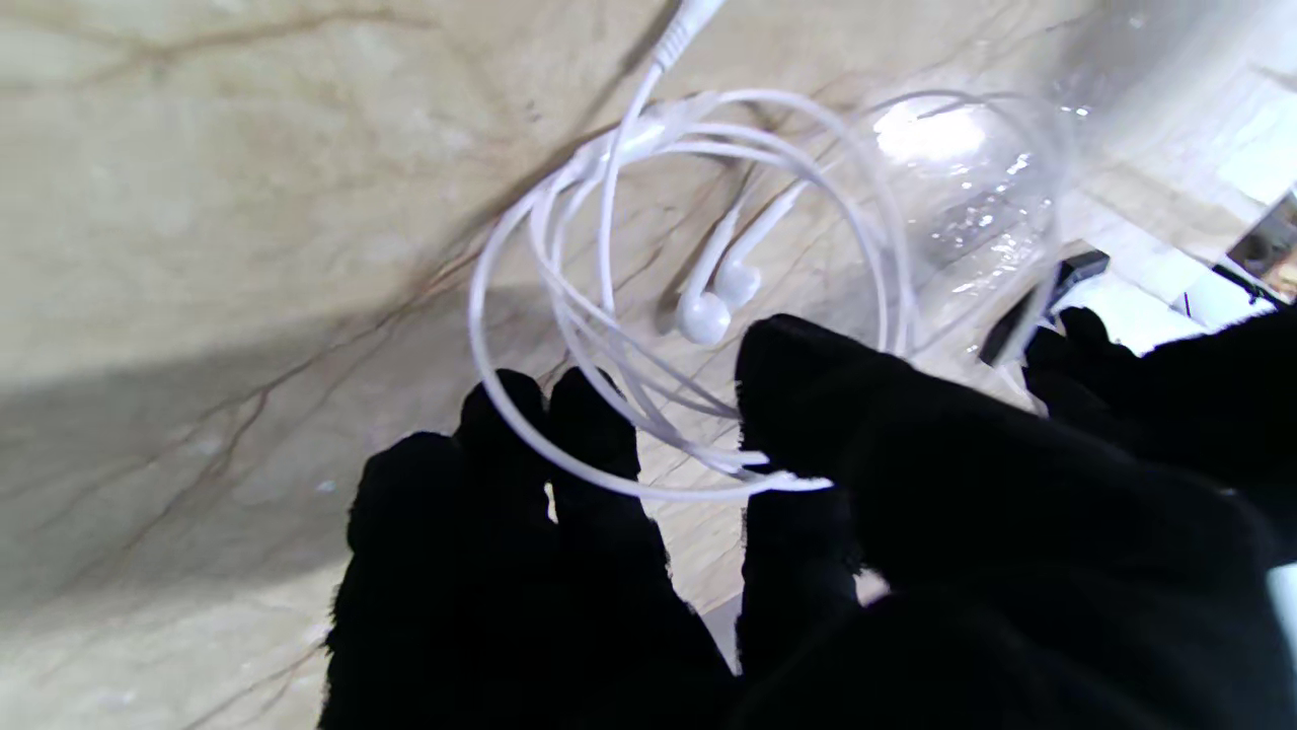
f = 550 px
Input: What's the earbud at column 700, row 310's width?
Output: 0.018 meters
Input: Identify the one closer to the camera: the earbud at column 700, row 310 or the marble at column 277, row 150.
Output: the marble
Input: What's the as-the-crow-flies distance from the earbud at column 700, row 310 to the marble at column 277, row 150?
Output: 0.112 meters
